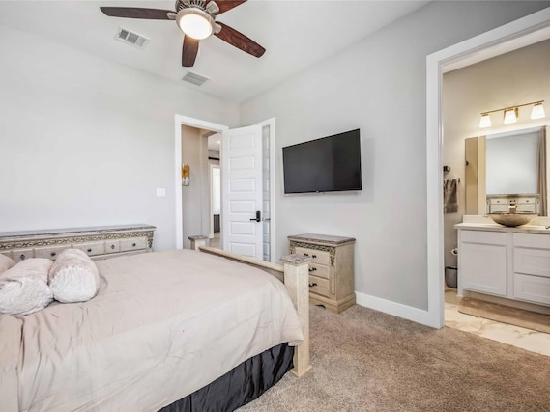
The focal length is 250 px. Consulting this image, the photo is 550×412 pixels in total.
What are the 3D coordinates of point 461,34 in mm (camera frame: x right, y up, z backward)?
(1556, 1440, -2146)

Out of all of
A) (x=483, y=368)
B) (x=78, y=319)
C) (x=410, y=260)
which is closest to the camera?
(x=78, y=319)

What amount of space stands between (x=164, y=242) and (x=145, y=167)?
1.06 metres

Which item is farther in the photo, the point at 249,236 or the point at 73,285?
the point at 249,236

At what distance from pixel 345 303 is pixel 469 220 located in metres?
2.04

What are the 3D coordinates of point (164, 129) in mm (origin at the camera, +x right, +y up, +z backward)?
(-1547, 1067, -3438)

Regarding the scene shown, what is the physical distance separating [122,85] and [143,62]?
40 cm

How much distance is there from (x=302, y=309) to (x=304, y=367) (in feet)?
1.33

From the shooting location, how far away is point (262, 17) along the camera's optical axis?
93.0 inches

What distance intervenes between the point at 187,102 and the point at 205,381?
360 cm

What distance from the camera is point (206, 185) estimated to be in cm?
549

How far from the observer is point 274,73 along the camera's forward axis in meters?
3.41

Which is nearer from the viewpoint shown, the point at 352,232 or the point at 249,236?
the point at 352,232

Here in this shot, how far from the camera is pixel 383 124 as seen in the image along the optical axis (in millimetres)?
2625

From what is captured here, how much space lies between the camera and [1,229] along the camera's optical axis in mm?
2338

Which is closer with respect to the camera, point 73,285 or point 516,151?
point 73,285

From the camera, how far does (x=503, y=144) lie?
123 inches

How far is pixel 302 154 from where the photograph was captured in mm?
3233

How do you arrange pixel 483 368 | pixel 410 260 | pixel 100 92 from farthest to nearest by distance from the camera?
pixel 100 92
pixel 410 260
pixel 483 368

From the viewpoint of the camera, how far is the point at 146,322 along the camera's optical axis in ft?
3.32

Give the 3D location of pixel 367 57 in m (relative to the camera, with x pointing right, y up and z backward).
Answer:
(0.99, 1.60, -2.73)

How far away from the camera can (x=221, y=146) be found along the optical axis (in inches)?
163

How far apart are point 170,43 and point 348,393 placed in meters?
3.52
